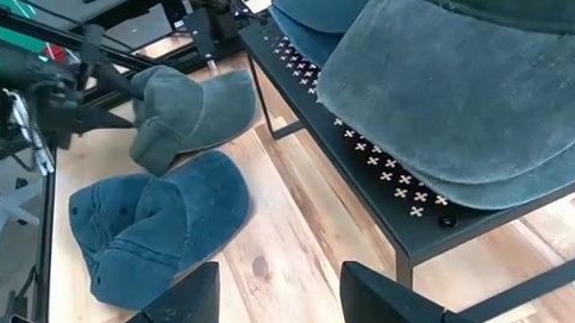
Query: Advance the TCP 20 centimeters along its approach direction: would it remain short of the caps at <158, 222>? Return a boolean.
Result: True
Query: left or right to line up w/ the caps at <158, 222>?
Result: Left.
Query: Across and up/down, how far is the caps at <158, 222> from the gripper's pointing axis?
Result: 10.9 centimeters left, 10.5 centimeters down.
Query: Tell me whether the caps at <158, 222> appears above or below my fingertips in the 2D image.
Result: Above.
